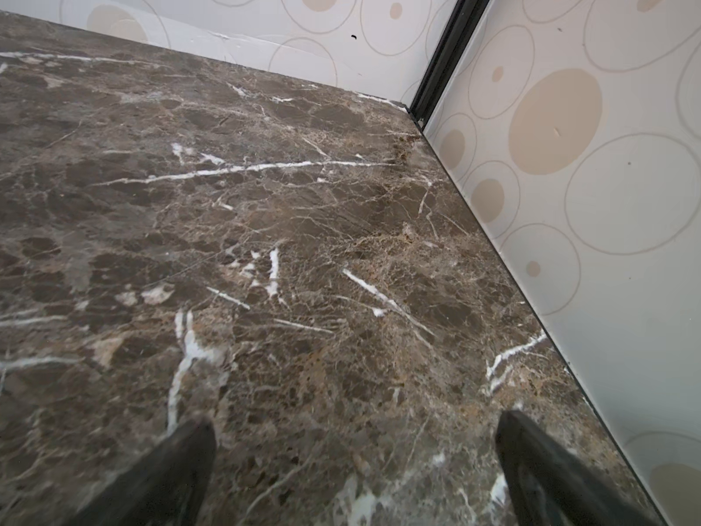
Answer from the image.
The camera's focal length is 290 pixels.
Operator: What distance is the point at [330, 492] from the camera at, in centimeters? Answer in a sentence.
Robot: The estimated depth of the point at [330, 492] from the camera is 15.1 cm.
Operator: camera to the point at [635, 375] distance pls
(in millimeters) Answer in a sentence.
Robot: The camera is separated from the point at [635, 375] by 265 mm.
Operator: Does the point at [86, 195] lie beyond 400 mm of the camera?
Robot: no
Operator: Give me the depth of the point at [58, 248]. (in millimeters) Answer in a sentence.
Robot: Looking through the camera, the point at [58, 248] is about 178 mm away.
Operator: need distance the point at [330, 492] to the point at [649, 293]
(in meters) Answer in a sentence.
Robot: The estimated distance from the point at [649, 293] to the point at [330, 492] is 0.305 m.
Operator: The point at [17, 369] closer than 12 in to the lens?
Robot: yes
